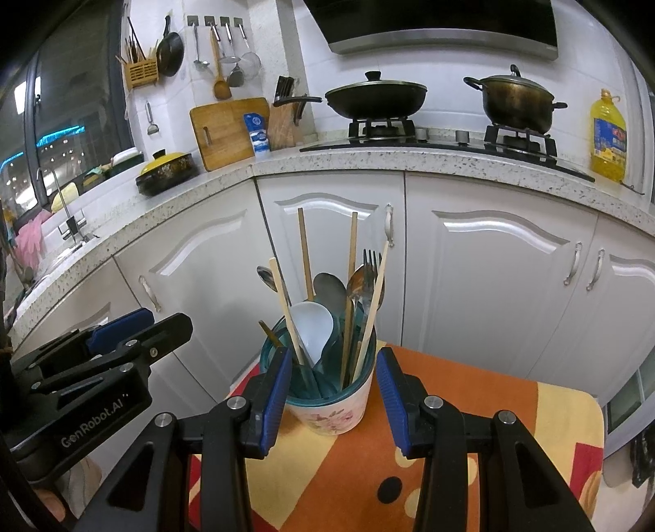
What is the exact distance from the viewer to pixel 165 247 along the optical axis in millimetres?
511

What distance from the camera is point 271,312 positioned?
920mm

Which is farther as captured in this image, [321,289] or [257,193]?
[257,193]

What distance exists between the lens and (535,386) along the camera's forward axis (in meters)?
0.26

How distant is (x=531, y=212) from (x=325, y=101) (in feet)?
3.35

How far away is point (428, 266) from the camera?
579mm

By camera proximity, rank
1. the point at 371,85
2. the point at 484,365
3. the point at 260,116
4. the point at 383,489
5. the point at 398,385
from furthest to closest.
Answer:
the point at 260,116, the point at 484,365, the point at 371,85, the point at 383,489, the point at 398,385

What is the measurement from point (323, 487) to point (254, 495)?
0.285 ft

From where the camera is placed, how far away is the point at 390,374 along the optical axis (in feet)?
0.32

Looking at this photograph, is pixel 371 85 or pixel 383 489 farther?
pixel 371 85

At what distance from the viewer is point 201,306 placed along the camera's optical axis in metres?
0.65

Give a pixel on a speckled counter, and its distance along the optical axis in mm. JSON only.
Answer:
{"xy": [369, 162], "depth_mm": 477}

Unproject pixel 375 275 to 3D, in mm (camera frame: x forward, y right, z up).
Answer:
(236, 43, 14)

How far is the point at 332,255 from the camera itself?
2.389 ft

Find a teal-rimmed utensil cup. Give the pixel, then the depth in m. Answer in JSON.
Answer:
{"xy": [332, 413], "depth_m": 0.223}

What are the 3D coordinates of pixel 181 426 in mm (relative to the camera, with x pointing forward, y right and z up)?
(64, -49, -45)

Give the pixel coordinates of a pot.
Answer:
(516,102)

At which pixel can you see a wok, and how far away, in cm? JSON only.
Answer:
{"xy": [375, 98], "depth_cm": 54.2}

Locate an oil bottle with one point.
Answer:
(609, 139)

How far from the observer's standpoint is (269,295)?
88.9cm

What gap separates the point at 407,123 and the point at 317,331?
715mm

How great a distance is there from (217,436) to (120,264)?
0.57 meters
